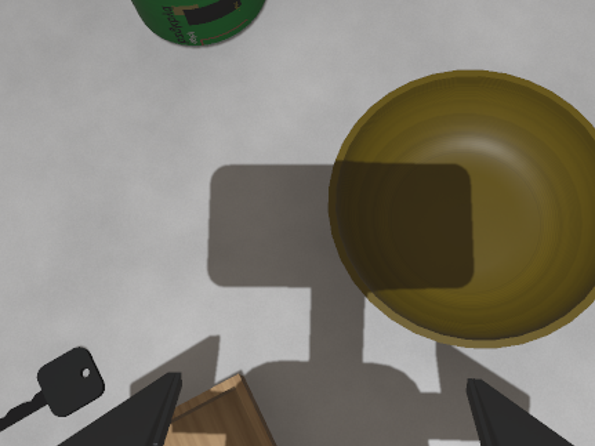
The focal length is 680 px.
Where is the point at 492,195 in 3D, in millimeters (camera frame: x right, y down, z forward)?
(83, -12, 288)

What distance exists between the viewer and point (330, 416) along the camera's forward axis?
0.27 metres

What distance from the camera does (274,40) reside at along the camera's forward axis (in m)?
0.33

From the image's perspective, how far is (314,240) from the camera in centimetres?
29.3

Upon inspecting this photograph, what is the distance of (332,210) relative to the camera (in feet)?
0.87

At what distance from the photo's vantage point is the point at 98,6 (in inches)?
13.34

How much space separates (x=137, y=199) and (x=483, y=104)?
0.16m

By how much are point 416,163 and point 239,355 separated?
11.1 centimetres

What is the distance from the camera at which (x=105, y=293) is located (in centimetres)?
29.5

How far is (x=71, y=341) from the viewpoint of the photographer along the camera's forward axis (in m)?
0.29

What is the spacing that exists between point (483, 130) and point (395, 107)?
1.64 inches

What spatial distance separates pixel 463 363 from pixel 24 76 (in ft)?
0.80

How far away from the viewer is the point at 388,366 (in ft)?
0.90

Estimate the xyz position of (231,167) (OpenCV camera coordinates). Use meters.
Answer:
(-0.030, -0.025, 0.307)
